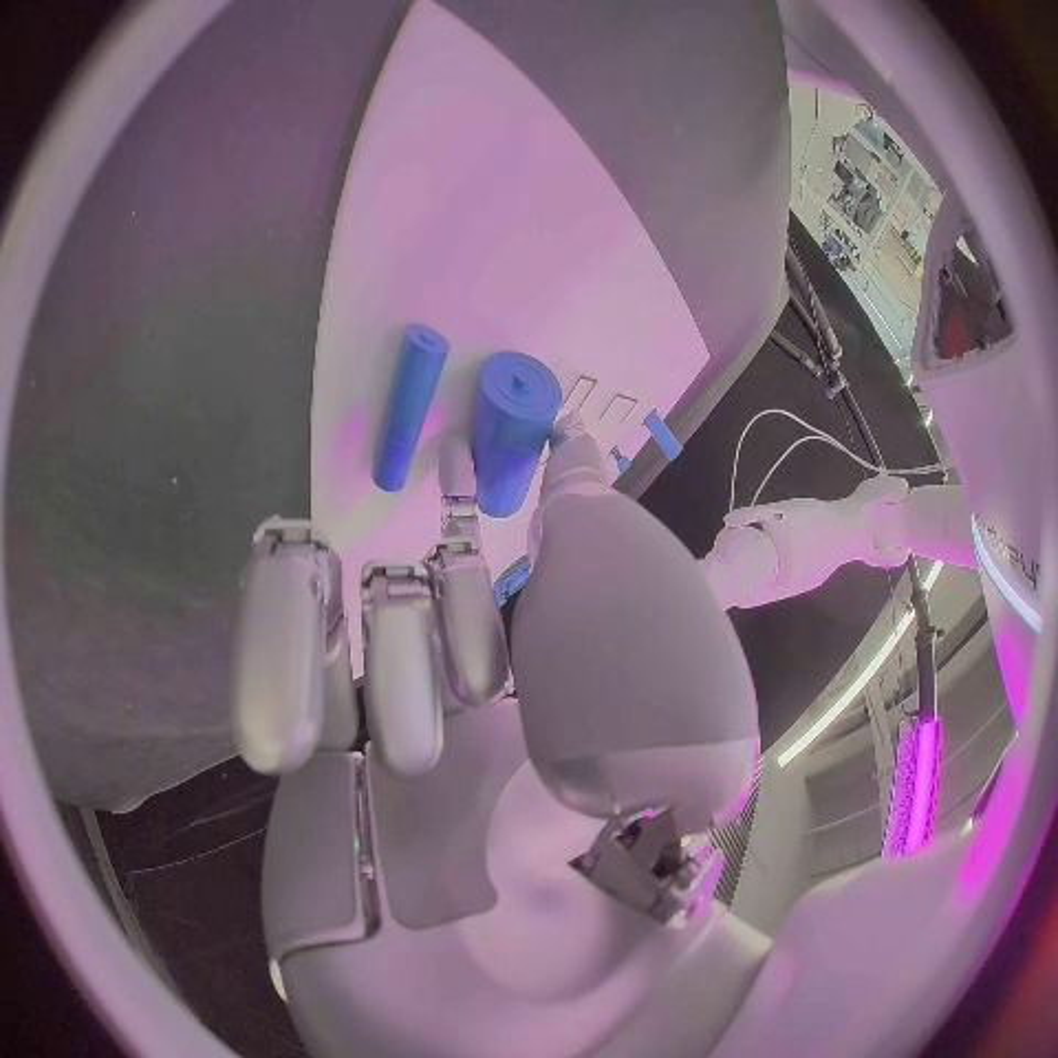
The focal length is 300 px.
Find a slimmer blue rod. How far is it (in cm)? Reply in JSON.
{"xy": [406, 402], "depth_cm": 8.5}
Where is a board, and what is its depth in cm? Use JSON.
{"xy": [552, 199], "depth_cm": 7.4}
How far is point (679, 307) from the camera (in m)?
0.173
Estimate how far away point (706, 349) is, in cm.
27.2
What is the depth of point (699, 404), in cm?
46.4
